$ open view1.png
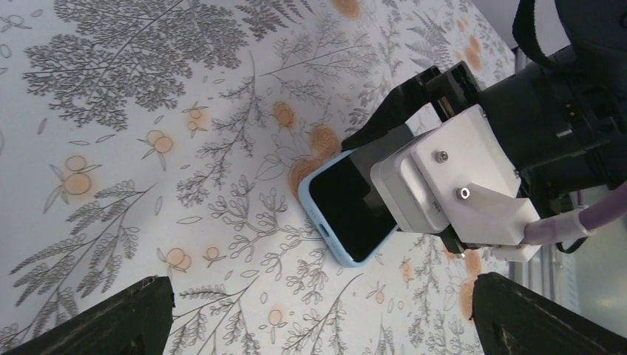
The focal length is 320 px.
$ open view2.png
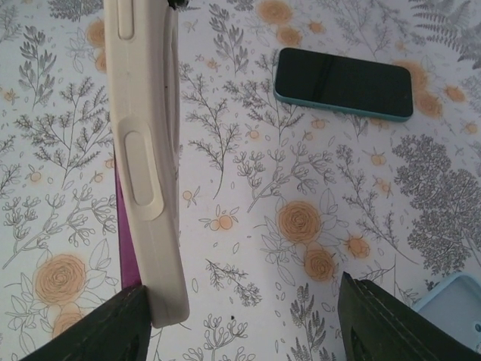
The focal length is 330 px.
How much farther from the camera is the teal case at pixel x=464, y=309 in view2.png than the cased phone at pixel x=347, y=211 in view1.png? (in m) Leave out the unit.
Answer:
0.038
